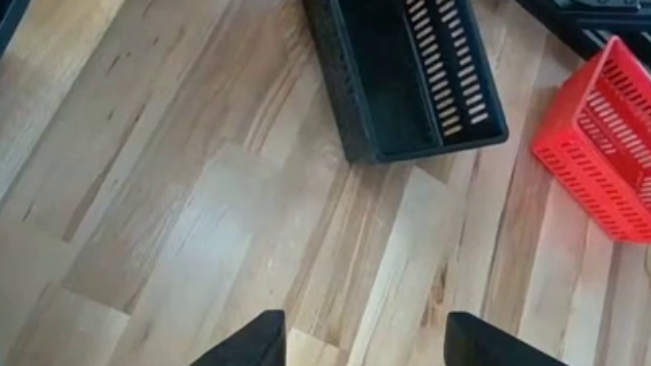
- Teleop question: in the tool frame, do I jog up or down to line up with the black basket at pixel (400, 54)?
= up
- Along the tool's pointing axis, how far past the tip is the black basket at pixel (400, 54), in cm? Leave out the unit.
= 32.2
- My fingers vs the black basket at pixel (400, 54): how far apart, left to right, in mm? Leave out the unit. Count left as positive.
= -44
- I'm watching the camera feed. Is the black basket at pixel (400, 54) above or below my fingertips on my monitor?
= above
